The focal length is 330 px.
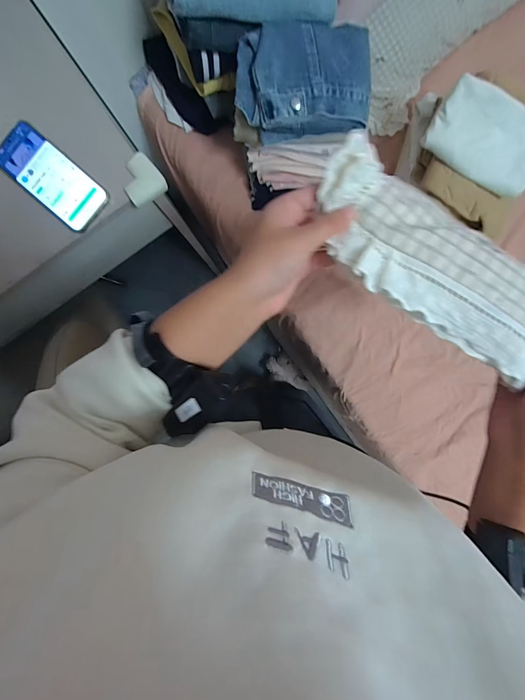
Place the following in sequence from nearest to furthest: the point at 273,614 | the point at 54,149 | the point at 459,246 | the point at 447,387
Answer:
the point at 273,614, the point at 459,246, the point at 54,149, the point at 447,387

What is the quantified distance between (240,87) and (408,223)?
19.24 inches

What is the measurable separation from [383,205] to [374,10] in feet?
2.411

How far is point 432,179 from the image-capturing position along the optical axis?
657 millimetres

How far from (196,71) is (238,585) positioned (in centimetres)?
78.0

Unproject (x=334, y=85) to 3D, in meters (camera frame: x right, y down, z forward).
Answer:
(0.123, -0.452, 0.561)

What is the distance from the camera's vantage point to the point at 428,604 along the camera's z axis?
0.528ft

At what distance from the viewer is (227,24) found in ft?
1.776

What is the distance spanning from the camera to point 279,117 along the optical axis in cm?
56.3

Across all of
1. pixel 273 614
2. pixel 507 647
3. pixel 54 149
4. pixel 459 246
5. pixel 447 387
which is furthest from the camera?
pixel 447 387

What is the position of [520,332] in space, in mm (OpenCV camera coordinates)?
(206, -14, 263)

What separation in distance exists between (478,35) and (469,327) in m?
0.931

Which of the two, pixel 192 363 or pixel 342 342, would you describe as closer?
pixel 192 363

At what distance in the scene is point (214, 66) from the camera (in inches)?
23.79

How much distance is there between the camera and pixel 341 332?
80.8 centimetres

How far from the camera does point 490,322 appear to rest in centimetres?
26.4

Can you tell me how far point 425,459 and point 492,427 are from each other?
0.568 metres

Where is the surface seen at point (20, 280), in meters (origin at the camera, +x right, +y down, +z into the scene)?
(-0.371, -0.107, 0.503)

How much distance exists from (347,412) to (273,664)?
78.3 cm

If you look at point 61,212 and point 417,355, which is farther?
point 417,355

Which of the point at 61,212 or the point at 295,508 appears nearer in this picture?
the point at 295,508

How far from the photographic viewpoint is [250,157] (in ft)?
2.284

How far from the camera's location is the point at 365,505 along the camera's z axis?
199 millimetres
